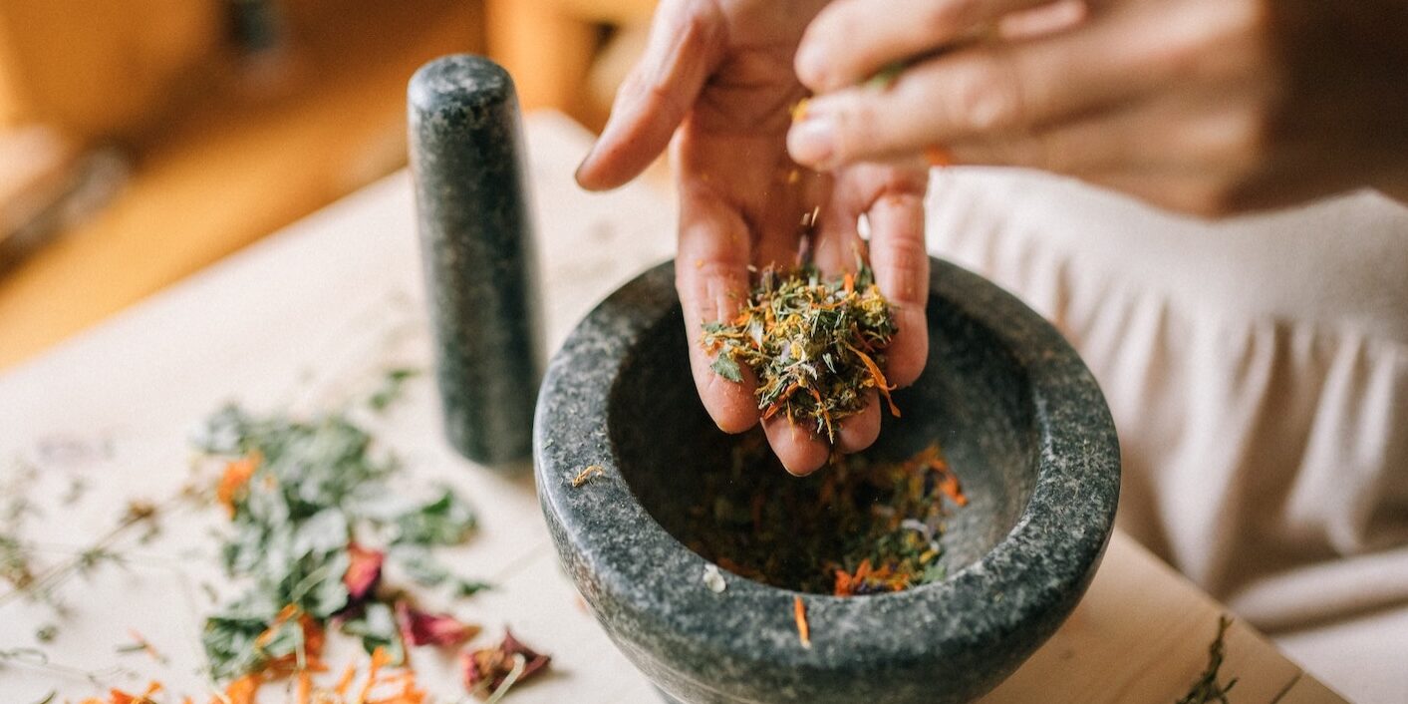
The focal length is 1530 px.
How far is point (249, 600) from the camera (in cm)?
48.8
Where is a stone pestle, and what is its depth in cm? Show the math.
Position in the image: (477, 255)
Opposite edges: (457, 55), (497, 467)
Size in the image = √((497 − 457)² + (467 − 55)²) = 414 px
Real size ≈ 13.5 cm
Distance from the camera = focal length × real size / size in the image = 1530 × 13.5 / 414 = 49.9 cm
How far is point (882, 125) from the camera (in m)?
0.39
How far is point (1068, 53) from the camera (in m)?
0.37
